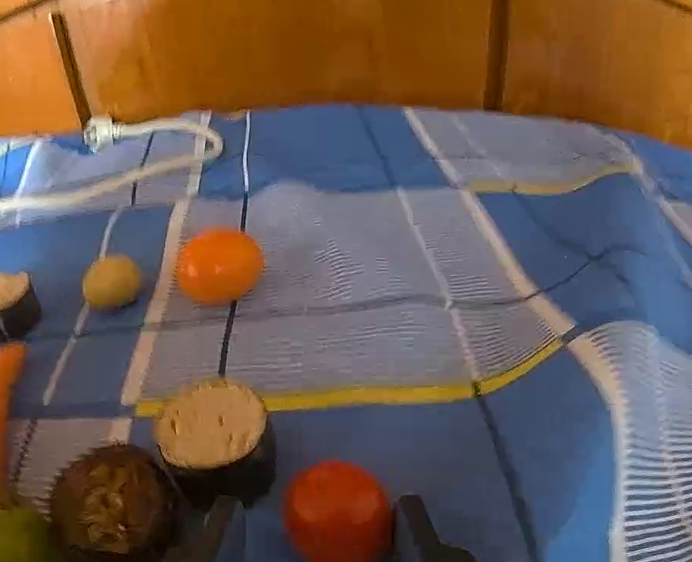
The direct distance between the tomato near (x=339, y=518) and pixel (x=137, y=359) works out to 12 centimeters.
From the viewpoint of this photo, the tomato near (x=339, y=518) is 11 centimeters away.
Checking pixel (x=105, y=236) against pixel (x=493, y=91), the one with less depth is pixel (x=105, y=236).
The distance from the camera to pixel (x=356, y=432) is 15 centimeters.
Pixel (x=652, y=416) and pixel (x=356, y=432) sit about 11 centimeters from each other.
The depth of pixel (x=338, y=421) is 16 centimeters.
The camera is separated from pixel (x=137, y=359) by 18 centimeters.
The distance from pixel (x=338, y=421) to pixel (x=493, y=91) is 39 centimeters.
